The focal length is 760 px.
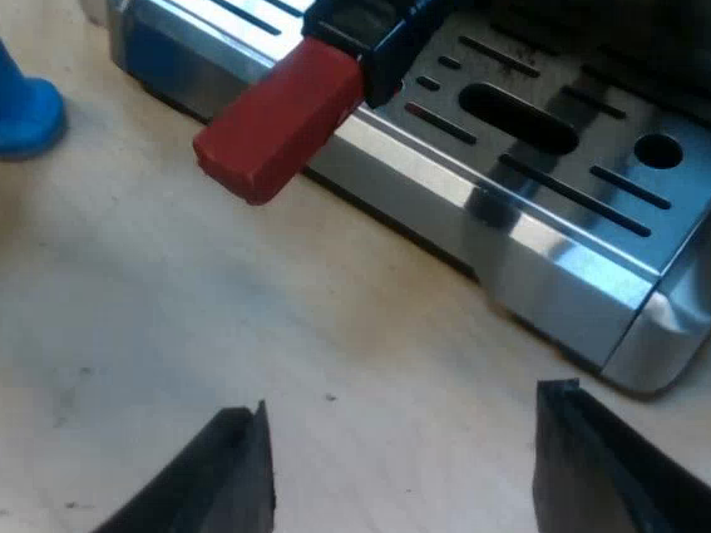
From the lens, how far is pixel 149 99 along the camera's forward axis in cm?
42.6

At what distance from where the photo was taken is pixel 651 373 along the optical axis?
292 millimetres

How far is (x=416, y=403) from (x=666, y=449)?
0.101 m

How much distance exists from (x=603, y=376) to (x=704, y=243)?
2.74 inches

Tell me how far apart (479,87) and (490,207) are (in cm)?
6.4

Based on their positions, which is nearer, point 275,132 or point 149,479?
point 275,132

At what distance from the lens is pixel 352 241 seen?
0.366 meters

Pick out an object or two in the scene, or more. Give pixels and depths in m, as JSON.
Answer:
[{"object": "handle", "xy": [393, 16], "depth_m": 0.211}, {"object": "blue tamper", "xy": [10, 104], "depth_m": 0.391}]

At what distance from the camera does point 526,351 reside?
1.078 feet

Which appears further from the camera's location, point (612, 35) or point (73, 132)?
point (73, 132)

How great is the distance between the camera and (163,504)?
9.0 cm

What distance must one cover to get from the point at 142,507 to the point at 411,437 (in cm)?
23.0

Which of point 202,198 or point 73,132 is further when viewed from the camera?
point 73,132

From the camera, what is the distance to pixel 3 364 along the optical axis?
0.342m

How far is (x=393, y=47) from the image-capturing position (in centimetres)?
20.9

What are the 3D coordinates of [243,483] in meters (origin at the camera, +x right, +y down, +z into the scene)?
(-0.015, 0.030, 0.107)

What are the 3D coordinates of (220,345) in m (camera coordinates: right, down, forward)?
(-0.060, 0.035, 0.340)

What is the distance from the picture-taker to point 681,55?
33.6 centimetres
